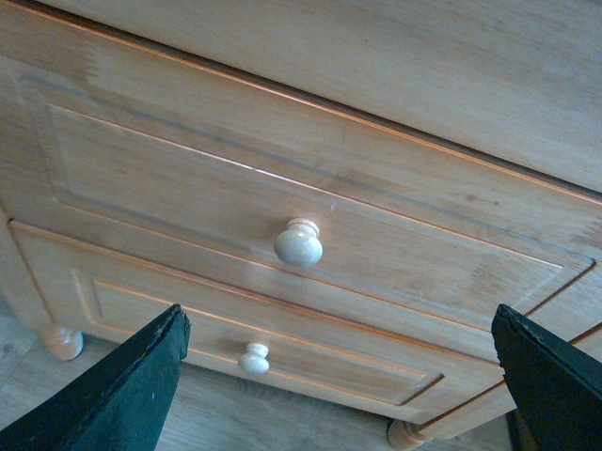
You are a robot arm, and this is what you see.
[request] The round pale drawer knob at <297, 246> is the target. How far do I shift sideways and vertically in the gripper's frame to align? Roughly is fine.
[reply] The sideways and vertical offset from the gripper's axis to the round pale drawer knob at <297, 246> is 10 mm to the left and 31 mm down.
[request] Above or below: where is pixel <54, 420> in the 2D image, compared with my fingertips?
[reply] Pixel <54, 420> appears below the fingertips in the 2D image.
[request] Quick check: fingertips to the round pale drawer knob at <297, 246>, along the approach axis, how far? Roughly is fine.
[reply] 83 mm forward.
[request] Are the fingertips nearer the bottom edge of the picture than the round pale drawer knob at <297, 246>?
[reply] Yes.
